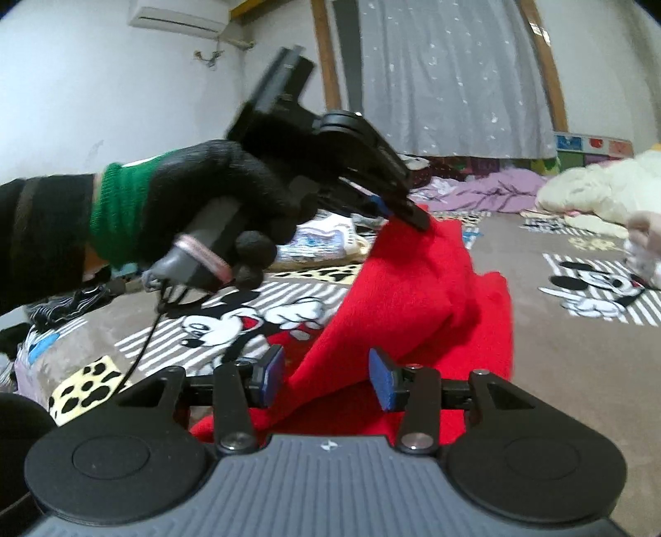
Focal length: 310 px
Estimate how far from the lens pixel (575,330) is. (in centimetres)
About 24 cm
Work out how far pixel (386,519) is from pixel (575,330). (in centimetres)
About 33 cm
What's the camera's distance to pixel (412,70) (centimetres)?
About 145 cm
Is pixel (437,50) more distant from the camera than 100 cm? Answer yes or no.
Yes
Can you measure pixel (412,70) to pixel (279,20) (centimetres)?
About 130 cm
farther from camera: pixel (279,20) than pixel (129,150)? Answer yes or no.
Yes
